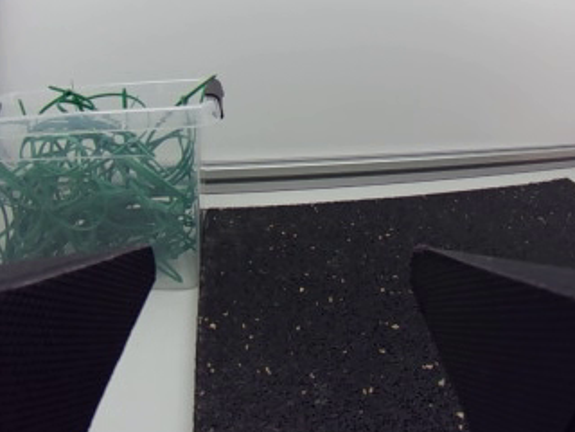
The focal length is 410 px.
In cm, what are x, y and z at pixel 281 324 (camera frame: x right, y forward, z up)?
(-0.5, 32.0, -8.8)

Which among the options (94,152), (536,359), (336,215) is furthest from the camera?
(336,215)

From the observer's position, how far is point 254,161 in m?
0.622

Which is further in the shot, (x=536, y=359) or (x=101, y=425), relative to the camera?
(x=101, y=425)

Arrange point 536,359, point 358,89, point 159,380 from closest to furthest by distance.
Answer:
point 536,359 < point 159,380 < point 358,89

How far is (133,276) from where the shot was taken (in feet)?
0.311

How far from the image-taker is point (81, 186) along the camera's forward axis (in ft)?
1.025

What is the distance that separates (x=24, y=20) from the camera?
0.479 m

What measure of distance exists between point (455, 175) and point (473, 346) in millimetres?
634

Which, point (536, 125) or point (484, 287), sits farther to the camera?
point (536, 125)

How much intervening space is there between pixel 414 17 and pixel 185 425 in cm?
62.1

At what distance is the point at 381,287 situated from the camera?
0.366 meters

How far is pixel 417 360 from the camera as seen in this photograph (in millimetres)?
278

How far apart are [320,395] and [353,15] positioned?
52.5 centimetres

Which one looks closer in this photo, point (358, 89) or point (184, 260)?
point (184, 260)

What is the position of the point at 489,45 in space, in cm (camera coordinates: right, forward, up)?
(36.1, 60.9, 28.5)

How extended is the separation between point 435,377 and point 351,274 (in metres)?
0.145

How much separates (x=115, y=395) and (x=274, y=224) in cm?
27.9

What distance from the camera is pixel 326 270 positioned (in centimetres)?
39.2

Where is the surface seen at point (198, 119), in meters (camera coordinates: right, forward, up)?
(-0.067, 0.293, 0.071)

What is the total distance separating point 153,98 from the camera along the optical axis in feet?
1.457

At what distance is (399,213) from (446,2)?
0.366 meters

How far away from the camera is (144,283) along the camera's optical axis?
0.102 meters
